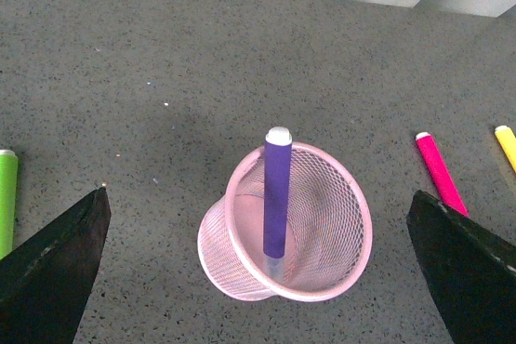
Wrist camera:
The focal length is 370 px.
Q: Setting something down next to the purple pen near (279, 139) but not between the purple pen near (279, 139) and the pink pen near (436, 164), which side of the purple pen near (279, 139) should it go, right or left?
A: left
Q: Would the pink pen near (436, 164) be on the right or left hand side of a person facing the camera head-on?
A: left
Q: When painting this scene from back to front, would the purple pen near (279, 139) be painted after the pink pen near (436, 164)?
A: yes
